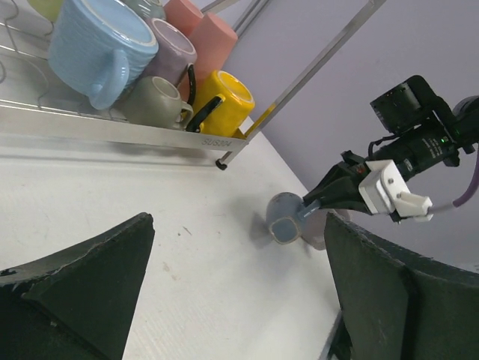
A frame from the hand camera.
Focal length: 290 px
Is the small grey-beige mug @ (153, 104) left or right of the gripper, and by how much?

Left 0.104 m

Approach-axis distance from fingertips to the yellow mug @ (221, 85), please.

0.284 m

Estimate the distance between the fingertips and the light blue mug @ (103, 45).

0.253 m

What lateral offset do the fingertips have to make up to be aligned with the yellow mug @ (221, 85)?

Left 0.029 m

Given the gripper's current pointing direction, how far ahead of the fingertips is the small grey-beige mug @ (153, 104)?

0.207 m

